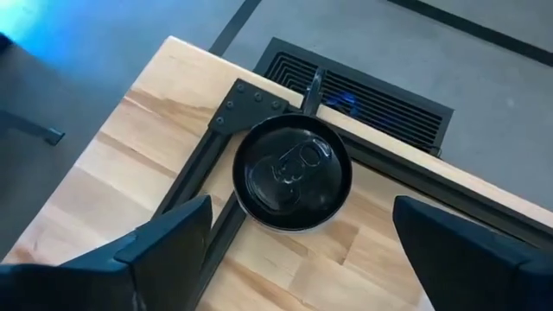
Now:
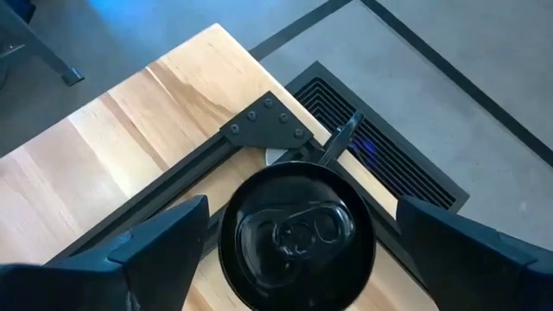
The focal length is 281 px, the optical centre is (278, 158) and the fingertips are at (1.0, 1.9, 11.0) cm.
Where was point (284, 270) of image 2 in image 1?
[290, 194]
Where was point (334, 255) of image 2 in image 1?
[322, 171]
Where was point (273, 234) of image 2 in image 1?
[273, 175]
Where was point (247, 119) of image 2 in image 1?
[227, 109]
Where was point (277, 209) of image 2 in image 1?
[270, 156]
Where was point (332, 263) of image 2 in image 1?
[322, 178]
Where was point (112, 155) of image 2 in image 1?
[126, 181]
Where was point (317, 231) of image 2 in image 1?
[304, 161]
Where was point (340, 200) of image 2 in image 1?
[314, 134]
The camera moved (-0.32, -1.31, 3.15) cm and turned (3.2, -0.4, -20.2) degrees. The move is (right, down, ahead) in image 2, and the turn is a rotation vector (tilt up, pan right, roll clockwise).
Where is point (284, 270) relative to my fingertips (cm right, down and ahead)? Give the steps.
Same point in image 1: (290, 194)
Lens distortion: small
With the camera's turn undone = (290, 194) rotated by (-3.2, 0.4, 20.2) degrees = (276, 212)
Disparity in y = 212 - 270 = -58 px
Pixels from centre = 212 - 158 = 54 px
Depth = (focal length · move down - pixels from centre · move ahead) / disparity = (281 · (-1.31) - 54 · 3.15) / (-58) = (-368.11 - 170.1) / (-58) = -538.21 / (-58) = 9.3 cm
Right of the camera = (x - centre x) · depth / focal length = (284 - 278) · 9.3 / 281 = 0.2 cm
Down from the camera = (y - centre y) · depth / focal length = (270 - 158) · 9.3 / 281 = 3.7 cm
From the fingertips = (right, down, depth) - fingertips = (0.2, 3.7, 9.3) - (1.0, 1.9, 11.0) = (-0.8, 1.8, -1.7) cm
Between the fingers? maybe
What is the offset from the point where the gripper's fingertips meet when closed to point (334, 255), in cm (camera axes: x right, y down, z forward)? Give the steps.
Same point in image 1: (322, 171)
Lens distortion: small
With the camera's turn undone = (322, 171) rotated by (-3.2, 0.4, 20.2) degrees = (314, 201)
Disparity in y = 201 - 255 = -54 px
Pixels from centre = 201 - 158 = 43 px
Depth = (focal length · move down - pixels from centre · move ahead) / disparity = (281 · (-1.31) - 43 · 3.15) / (-54) = (-368.11 - 135.45) / (-54) = -503.56 / (-54) = 9.3 cm
Right of the camera = (x - centre x) · depth / focal length = (334 - 278) · 9.3 / 281 = 1.9 cm
Down from the camera = (y - centre y) · depth / focal length = (255 - 158) · 9.3 / 281 = 3.2 cm
From the fingertips = (right, down, depth) - fingertips = (1.9, 3.2, 9.3) - (1.0, 1.9, 11.0) = (0.9, 1.3, -1.7) cm
Between the fingers? yes
